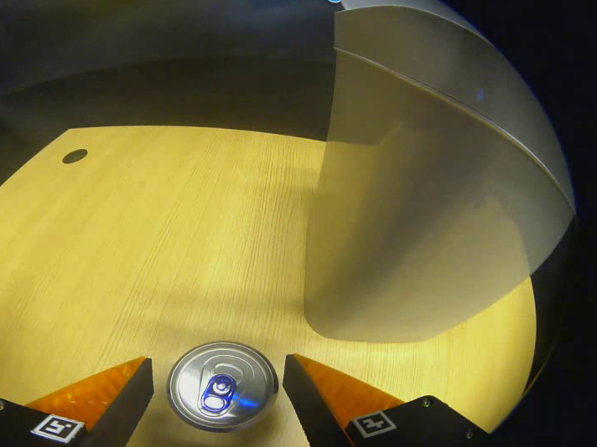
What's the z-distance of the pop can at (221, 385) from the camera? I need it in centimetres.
roughly 10.5 centimeters
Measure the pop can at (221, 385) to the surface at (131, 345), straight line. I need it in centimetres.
roughly 13.8 centimeters
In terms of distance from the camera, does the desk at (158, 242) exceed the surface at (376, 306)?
yes
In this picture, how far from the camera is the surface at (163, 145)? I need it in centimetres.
roughly 40.4 centimeters
